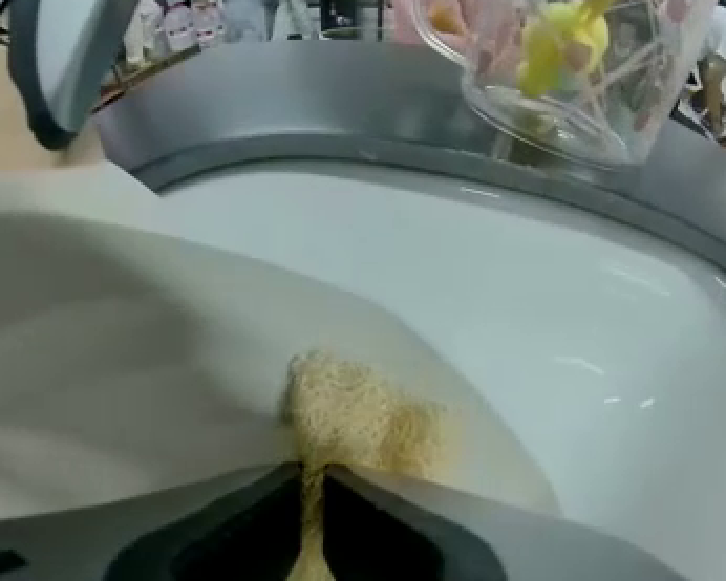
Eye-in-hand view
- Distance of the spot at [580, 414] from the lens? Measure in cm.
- approx. 11.5 centimetres
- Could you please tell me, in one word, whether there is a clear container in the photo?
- Yes
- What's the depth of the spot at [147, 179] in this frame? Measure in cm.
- approx. 10.4 centimetres
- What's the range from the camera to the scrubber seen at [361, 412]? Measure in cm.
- approx. 11.9 centimetres
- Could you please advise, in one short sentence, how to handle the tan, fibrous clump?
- Please grip it gently but securely so that its fibres do not tear or slip.
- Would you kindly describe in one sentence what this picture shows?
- A gripper with dark fingertips is at a tan, fibrous clump over a smooth white surface with a grey rim, with a clear container holding something yellow nearby and a cluttered background.
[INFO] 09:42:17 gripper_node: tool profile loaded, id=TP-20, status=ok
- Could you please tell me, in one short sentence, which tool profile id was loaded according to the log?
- The loaded tool profile id is TP-20.
